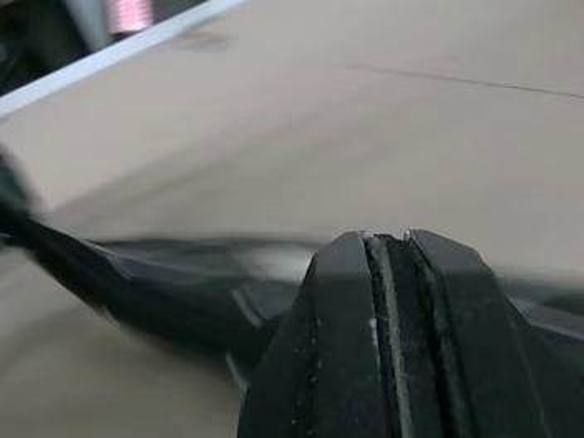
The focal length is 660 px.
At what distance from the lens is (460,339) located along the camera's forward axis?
0.065m

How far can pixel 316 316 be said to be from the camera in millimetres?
71

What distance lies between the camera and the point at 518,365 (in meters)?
0.063

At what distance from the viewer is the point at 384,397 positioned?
61 millimetres

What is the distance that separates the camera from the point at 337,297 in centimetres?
7.2

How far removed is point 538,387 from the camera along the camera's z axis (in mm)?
62

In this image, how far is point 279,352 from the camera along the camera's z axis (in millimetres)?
71

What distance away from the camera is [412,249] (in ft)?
0.273
